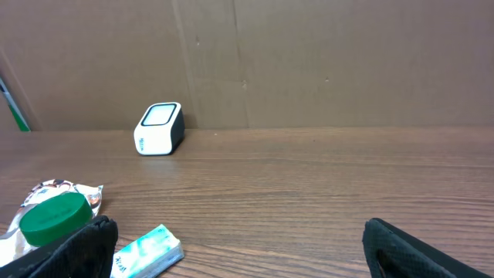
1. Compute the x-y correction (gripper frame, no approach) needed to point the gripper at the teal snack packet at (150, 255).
You'd move 11.0 centimetres left and 17.1 centimetres down.
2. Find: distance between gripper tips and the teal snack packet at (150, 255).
I'd put it at 24.3 centimetres.
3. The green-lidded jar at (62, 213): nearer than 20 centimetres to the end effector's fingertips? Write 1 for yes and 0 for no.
0
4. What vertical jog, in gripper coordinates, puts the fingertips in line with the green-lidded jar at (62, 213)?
Shift 12.5 centimetres down.
